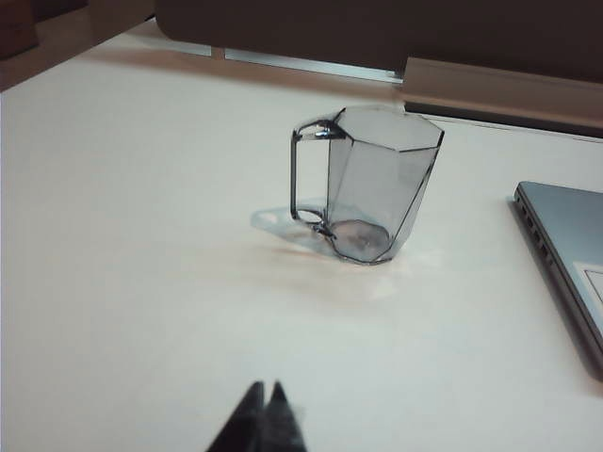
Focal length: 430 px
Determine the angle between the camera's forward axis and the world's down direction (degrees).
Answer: 54 deg.
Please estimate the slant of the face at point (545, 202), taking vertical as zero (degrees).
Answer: 89 deg.
